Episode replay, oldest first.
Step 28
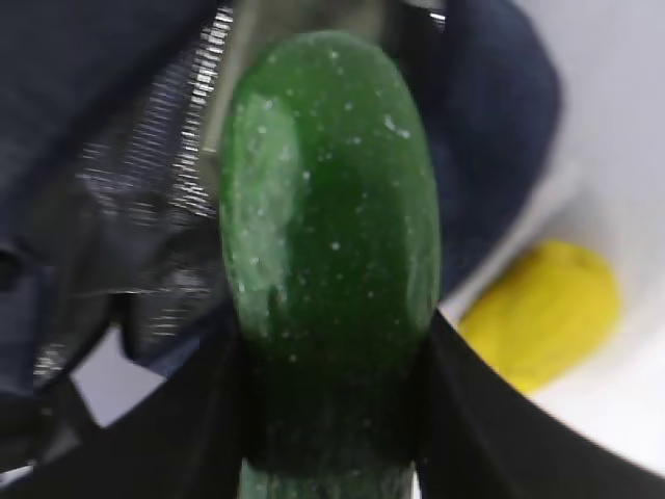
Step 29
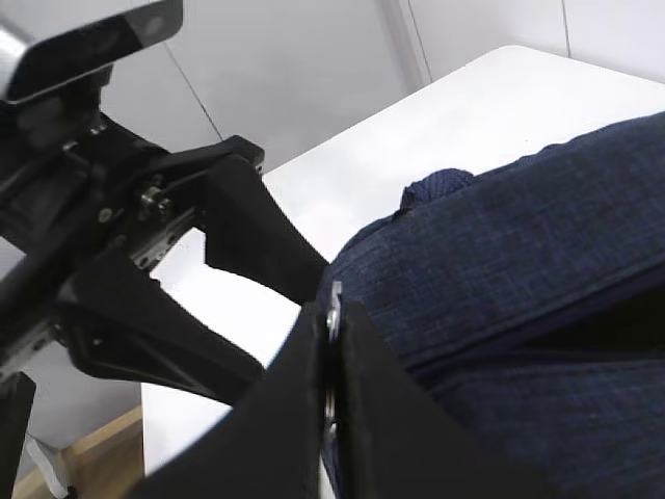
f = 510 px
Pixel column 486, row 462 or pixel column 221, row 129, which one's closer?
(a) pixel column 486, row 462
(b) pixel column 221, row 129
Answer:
a
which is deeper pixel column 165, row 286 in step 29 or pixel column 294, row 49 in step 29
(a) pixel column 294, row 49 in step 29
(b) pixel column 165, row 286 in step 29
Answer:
a
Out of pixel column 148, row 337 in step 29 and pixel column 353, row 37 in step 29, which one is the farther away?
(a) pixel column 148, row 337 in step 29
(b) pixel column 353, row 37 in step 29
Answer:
b
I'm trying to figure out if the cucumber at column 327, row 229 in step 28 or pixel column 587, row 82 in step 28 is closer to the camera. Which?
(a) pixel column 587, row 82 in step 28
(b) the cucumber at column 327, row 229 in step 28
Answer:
b
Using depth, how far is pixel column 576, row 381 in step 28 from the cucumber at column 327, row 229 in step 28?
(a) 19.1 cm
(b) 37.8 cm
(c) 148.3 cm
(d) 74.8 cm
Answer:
a
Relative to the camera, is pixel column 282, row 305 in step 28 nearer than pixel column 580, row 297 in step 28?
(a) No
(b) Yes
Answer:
b
